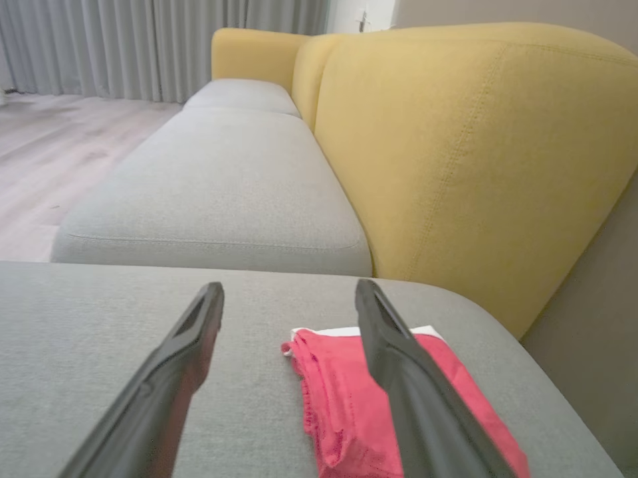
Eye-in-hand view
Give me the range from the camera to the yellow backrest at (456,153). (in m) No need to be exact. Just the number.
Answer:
0.47
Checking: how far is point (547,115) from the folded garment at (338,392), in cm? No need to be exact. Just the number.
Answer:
44
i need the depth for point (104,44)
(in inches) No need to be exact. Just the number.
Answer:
117
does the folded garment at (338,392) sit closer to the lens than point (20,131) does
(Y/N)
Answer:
Y
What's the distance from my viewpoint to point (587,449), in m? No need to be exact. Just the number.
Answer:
0.28
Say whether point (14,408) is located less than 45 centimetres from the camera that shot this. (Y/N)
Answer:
Y
